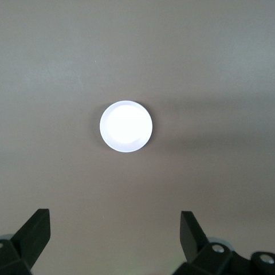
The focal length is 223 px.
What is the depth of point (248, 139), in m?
0.544
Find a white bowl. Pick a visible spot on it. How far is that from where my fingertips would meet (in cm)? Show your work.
Where the fingertips would meet: pixel (115, 223), depth ≈ 16.4 cm
White bowl: pixel (126, 125), depth ≈ 54.3 cm
Ahead = object depth - fingertip depth = 54.3 - 16.4 = 37.9 cm
Right of the fingertips ≈ 0.2 cm
Down from the fingertips ≈ -9.7 cm
Total distance = sqrt(ahead^2 + right^2 + down^2) = sqrt(37.9^2 + 0.2^2 + (-9.7)^2) = 39.1 cm
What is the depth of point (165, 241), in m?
0.607
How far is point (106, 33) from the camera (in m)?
0.501
